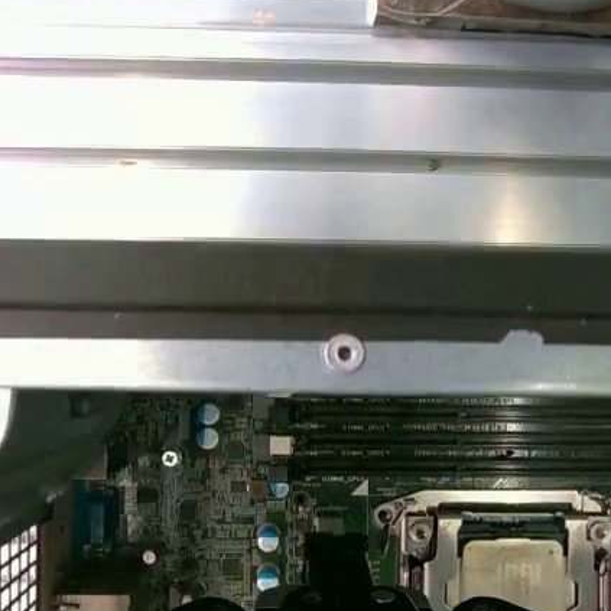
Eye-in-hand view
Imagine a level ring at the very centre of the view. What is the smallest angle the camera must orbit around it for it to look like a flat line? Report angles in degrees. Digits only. 84
